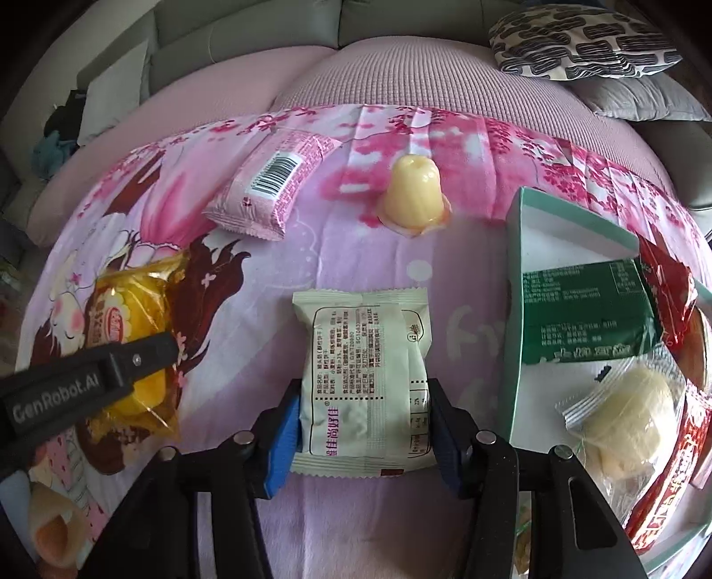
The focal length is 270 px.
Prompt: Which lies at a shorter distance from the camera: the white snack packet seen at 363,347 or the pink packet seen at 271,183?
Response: the white snack packet

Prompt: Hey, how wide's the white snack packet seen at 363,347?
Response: 4.9 cm

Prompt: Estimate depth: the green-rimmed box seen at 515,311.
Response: 10.8 cm

